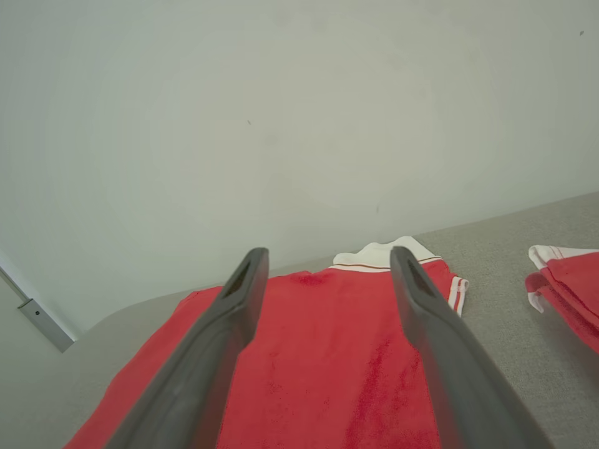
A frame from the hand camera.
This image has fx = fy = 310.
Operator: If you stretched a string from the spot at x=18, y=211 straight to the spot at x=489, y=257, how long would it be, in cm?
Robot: My estimate is 108.0 cm.
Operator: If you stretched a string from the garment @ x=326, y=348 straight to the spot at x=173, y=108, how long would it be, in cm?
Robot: My estimate is 53.5 cm.
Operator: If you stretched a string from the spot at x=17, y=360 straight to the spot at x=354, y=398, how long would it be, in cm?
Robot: My estimate is 108.0 cm.
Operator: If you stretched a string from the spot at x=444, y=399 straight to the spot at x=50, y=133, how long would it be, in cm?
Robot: My estimate is 89.7 cm.
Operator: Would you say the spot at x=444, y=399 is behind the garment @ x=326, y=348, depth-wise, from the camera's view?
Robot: No
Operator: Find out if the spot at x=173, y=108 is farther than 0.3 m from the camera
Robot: Yes
